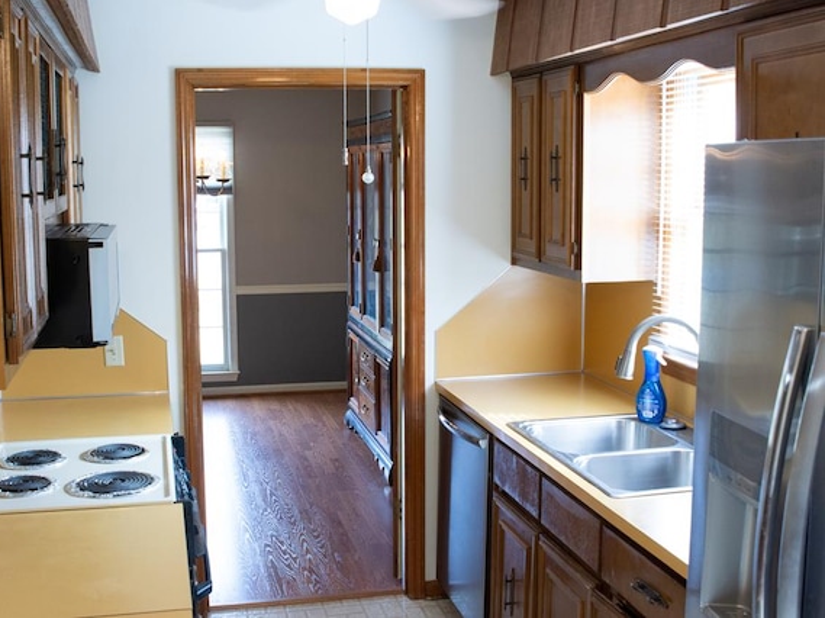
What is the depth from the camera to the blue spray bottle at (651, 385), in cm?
340.0
